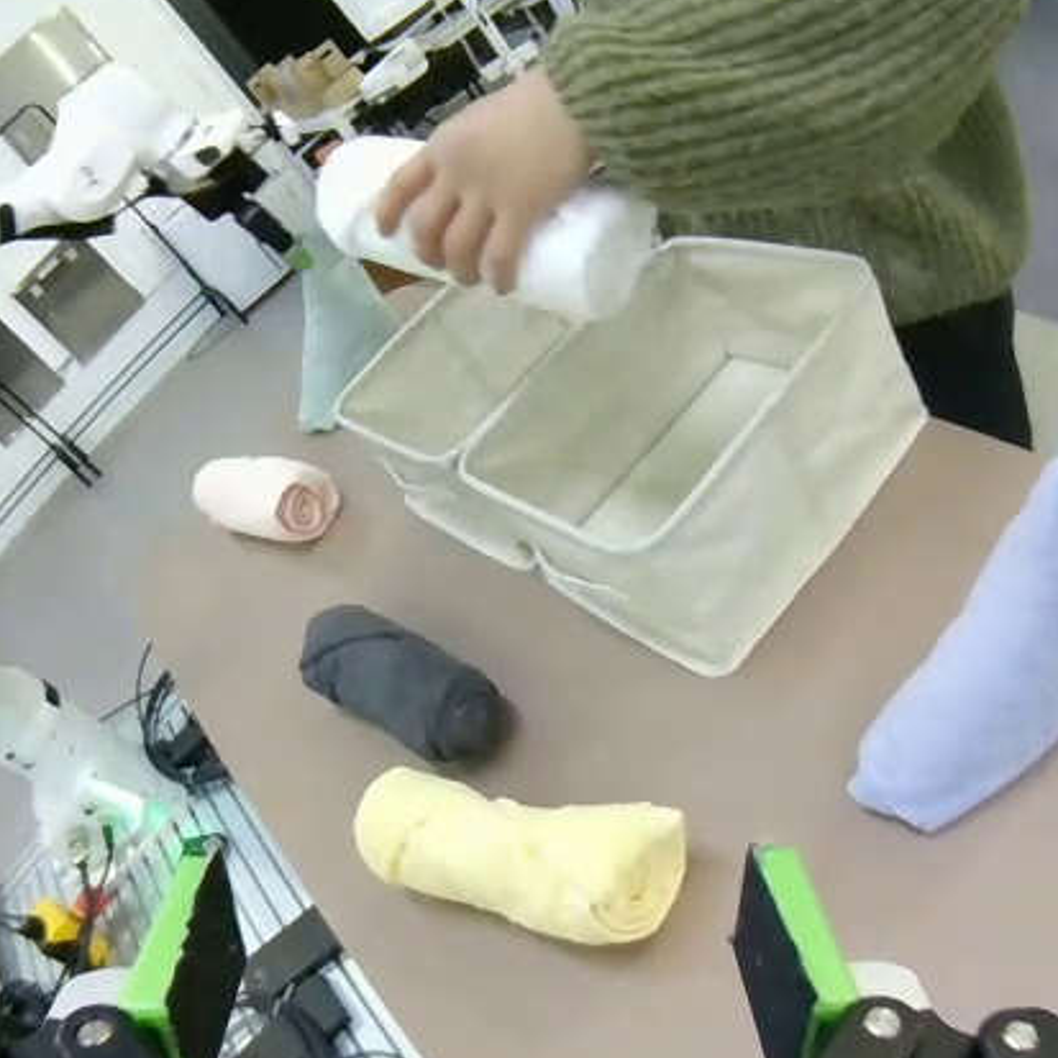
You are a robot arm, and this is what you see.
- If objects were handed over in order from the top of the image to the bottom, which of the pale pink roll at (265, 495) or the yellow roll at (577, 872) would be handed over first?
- The pale pink roll
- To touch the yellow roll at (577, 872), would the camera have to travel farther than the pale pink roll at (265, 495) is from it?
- No
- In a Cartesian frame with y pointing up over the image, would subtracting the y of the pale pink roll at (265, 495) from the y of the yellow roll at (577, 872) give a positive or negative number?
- Negative
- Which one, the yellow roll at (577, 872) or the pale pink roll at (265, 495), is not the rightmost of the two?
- The pale pink roll
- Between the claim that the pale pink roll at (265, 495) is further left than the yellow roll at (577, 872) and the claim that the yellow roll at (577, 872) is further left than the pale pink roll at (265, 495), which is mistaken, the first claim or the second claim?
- The second claim
